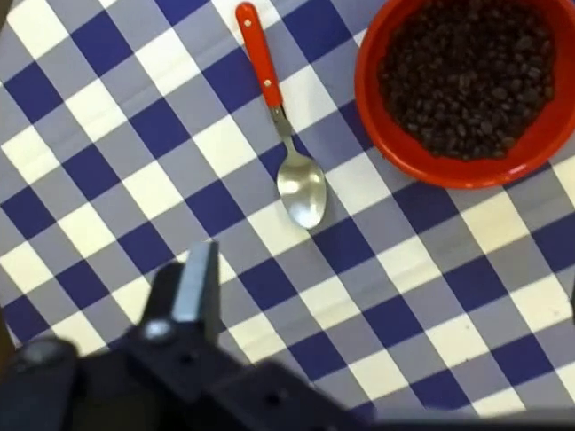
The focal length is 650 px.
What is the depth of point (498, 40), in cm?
48.3
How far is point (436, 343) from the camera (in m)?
0.595
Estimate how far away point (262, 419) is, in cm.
8.6
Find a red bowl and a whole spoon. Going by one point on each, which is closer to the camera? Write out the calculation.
Red bowl: at (476, 176), depth: about 48.5 cm
Whole spoon: at (271, 95), depth: about 53.6 cm
Depths: 48.5 < 53.6
Closer: red bowl
